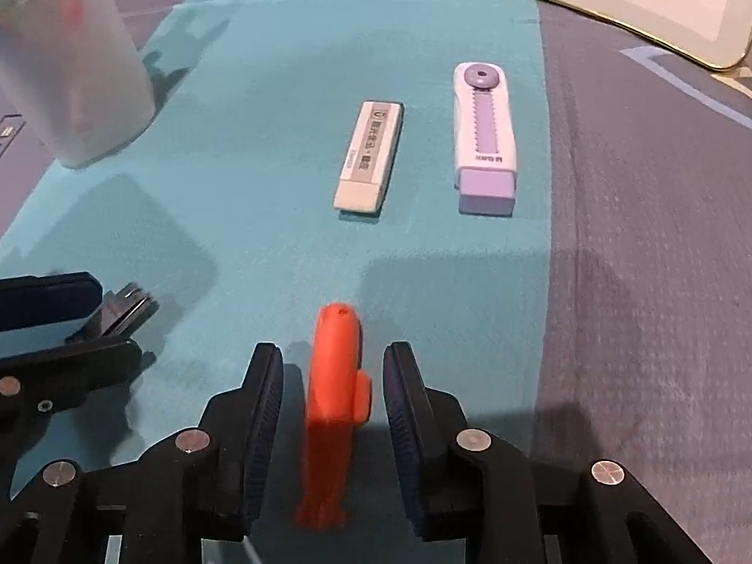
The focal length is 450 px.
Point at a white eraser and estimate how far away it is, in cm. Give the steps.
Location: (369, 160)
Opposite edges: (348, 150), (392, 163)
Apparent size = √((392 − 348)² + (163 − 150)²) = 46 px
True size ≈ 1.8 cm
Distance from the camera = focal length × true size / apparent size = 450 × 1.8 / 46 = 17.6 cm
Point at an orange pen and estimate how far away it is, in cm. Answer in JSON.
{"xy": [340, 387], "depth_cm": 12.1}
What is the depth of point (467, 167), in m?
0.15
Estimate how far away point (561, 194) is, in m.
0.16
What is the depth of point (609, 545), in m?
0.05
